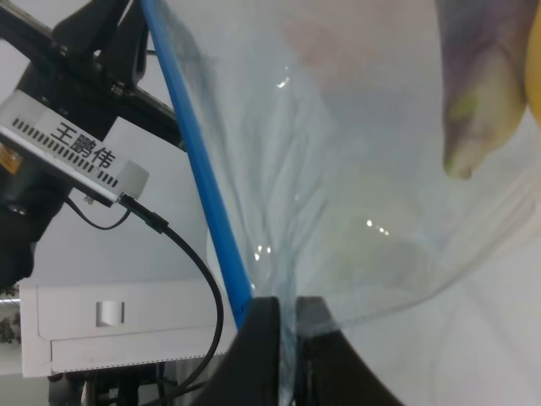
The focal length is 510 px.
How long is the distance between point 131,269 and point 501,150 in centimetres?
72.3

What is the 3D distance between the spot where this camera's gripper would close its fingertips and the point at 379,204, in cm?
23.7

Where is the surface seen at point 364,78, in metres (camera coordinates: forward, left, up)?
(0.367, -0.069, 0.092)

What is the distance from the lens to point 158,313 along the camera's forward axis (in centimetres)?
96.4

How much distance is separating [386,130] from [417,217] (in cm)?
6.4

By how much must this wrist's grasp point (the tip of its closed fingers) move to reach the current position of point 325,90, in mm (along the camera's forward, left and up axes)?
(251, -37, 114)

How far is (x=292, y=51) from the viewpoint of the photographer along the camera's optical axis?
38.3 cm

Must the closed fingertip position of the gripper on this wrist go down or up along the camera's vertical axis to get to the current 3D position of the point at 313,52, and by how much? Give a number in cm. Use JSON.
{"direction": "up", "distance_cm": 14.5}

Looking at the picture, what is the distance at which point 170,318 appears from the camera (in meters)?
0.98

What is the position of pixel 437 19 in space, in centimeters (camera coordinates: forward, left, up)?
(34.2, -11.2, 12.4)

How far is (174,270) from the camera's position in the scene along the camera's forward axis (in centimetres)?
93.3

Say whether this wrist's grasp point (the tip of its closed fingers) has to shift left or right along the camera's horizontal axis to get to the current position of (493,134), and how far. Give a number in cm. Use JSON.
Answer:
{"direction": "right", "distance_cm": 12.7}

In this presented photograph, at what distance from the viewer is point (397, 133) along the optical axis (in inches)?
13.71

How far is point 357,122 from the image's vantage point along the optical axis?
360 millimetres

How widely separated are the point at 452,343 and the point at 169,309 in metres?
0.73

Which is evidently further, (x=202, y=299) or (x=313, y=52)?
(x=202, y=299)

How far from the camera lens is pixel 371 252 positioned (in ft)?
1.11

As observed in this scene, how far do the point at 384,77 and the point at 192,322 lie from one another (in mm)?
744

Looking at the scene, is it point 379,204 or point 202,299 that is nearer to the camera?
point 379,204

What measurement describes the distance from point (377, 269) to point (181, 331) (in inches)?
28.70

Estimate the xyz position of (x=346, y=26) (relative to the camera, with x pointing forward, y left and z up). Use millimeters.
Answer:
(385, -58, 134)

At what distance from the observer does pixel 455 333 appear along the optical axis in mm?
307

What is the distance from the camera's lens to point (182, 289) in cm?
95.8

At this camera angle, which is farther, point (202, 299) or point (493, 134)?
point (202, 299)
